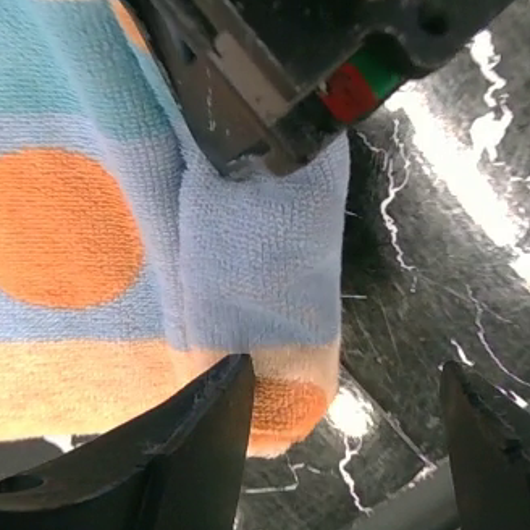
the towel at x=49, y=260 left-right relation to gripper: left
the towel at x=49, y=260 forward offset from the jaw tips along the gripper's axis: 1.2 inches
